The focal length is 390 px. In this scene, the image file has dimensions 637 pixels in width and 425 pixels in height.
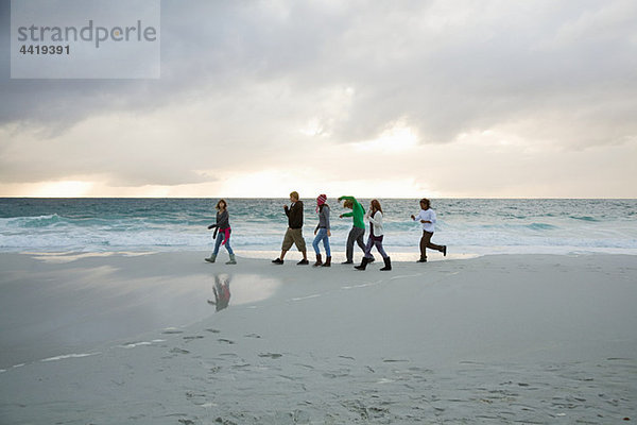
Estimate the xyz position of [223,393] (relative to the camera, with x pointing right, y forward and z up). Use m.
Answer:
(-0.78, 3.20, -1.48)

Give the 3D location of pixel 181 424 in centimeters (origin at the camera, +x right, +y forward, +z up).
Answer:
(-96, 272, -148)

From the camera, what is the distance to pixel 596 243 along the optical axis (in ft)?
57.2

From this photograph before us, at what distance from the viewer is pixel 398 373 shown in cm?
367

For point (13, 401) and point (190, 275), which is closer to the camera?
point (13, 401)

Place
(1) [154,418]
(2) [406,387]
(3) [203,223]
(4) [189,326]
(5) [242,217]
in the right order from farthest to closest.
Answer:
(5) [242,217], (3) [203,223], (4) [189,326], (2) [406,387], (1) [154,418]

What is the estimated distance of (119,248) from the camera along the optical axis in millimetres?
15125

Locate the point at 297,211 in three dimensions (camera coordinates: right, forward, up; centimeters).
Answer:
(-57, 1072, 1)

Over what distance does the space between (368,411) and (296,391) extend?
2.18ft

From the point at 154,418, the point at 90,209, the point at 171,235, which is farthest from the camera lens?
the point at 90,209

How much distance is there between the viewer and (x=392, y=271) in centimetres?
978

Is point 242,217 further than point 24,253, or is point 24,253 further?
point 242,217

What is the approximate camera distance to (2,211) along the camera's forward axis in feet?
173

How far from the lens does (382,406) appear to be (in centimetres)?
296

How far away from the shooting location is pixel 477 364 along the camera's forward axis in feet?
12.8

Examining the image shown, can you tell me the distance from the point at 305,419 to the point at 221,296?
178 inches

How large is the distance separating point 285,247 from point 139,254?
215 inches

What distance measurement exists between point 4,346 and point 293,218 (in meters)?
7.04

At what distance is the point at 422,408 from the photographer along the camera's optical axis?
2.93 m

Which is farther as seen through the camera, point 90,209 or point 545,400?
point 90,209

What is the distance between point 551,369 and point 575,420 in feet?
3.68

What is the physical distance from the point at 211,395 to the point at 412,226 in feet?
86.3

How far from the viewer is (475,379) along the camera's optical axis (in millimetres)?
3492
